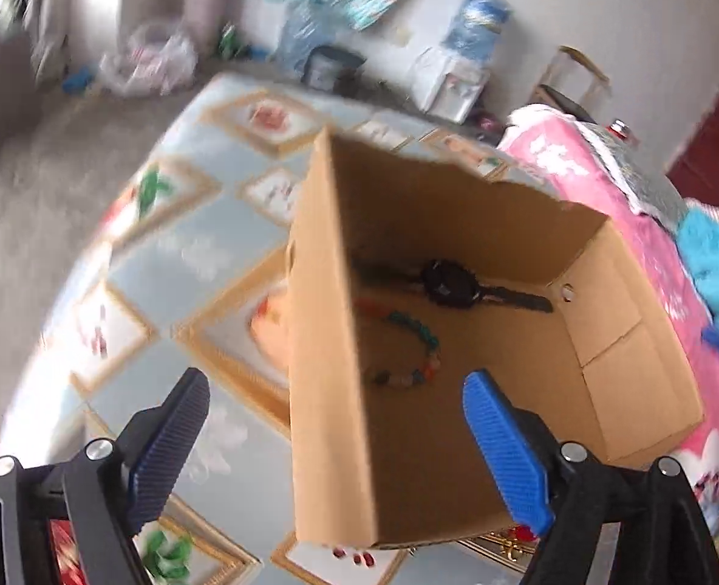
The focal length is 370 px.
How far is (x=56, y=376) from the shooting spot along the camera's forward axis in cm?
18.0

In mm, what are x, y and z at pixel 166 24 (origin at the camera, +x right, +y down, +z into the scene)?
(-843, -1200, 1191)

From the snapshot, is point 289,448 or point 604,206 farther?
point 604,206

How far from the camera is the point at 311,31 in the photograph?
147.5cm

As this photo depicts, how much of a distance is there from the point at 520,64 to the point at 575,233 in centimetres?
209.2

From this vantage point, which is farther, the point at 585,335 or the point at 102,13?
the point at 102,13

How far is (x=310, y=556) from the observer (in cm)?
17.9

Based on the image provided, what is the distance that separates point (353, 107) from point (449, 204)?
0.32 meters

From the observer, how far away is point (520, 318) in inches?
13.78

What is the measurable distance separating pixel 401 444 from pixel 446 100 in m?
1.98

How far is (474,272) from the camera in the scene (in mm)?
353

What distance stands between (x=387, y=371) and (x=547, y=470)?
0.20 metres

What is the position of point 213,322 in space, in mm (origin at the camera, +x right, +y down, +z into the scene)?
(-101, 21, 246)

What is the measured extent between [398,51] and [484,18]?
0.54 meters

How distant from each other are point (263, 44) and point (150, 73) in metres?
0.82

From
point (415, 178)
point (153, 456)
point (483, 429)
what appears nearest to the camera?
point (153, 456)

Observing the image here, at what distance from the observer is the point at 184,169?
0.32 meters

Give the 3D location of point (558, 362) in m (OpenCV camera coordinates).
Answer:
(0.201, 0.071, 0.335)

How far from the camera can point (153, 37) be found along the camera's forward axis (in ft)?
3.83

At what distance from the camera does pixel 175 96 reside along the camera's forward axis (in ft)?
4.01

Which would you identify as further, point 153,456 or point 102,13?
point 102,13

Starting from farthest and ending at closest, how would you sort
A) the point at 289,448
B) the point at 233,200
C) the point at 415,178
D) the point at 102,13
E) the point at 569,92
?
the point at 569,92 > the point at 102,13 > the point at 233,200 > the point at 415,178 > the point at 289,448

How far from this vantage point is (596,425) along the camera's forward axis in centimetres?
30.6
